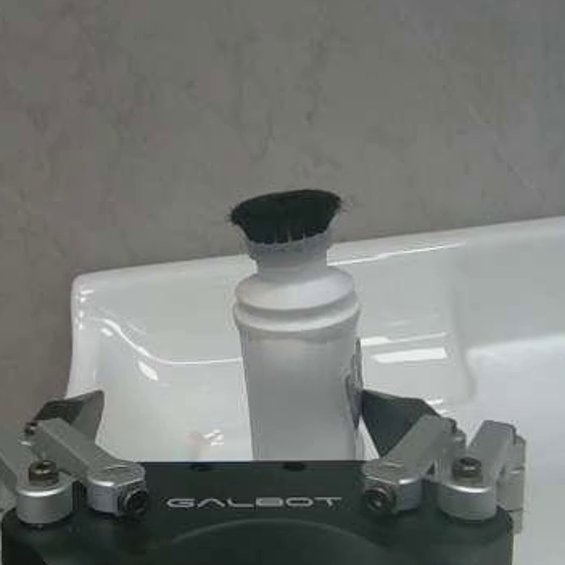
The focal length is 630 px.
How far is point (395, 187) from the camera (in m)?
0.375
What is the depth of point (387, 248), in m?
0.370
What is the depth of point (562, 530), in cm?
29.5
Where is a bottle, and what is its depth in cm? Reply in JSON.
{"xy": [296, 309], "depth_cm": 18.3}
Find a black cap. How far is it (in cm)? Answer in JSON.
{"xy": [288, 216], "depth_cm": 18.4}
